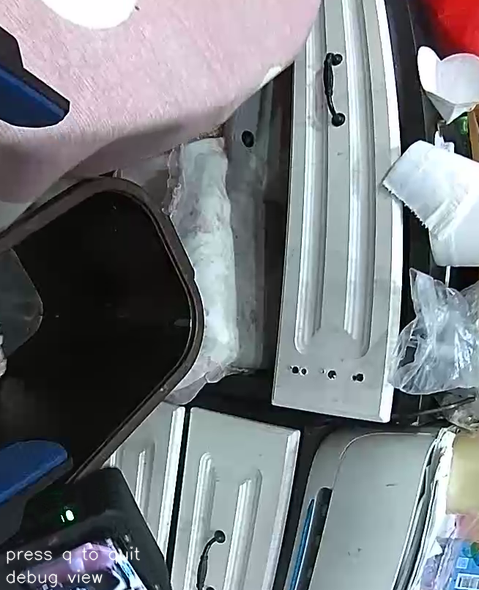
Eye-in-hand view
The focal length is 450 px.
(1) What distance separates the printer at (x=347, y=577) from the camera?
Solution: 39.5 centimeters
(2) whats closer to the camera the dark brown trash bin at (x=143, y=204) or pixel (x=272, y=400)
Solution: the dark brown trash bin at (x=143, y=204)
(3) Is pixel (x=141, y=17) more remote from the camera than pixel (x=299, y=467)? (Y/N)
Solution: N
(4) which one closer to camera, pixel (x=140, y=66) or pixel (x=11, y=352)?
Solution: pixel (x=140, y=66)
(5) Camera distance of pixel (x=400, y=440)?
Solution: 42.4 centimeters
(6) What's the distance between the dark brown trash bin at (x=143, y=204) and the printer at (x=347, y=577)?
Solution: 43.0 centimeters
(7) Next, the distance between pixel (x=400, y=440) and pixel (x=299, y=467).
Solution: 13.5 centimeters
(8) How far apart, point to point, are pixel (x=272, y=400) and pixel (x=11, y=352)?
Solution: 37.2 centimeters
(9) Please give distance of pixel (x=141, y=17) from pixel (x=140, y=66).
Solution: 2.8 centimeters
